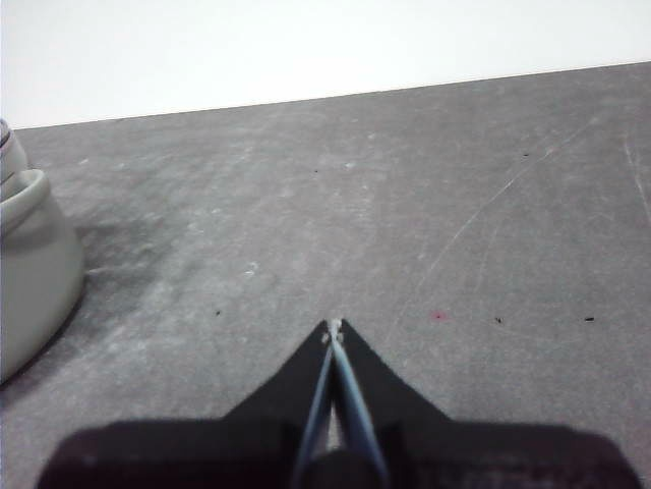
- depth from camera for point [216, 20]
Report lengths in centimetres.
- 72.0 centimetres
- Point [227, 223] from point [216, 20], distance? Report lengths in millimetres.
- 432 millimetres
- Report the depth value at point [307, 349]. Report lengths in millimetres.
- 107 millimetres
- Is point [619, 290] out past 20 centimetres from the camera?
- Yes
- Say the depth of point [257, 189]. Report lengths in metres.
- 0.503 metres
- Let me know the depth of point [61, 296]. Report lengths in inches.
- 12.7 inches
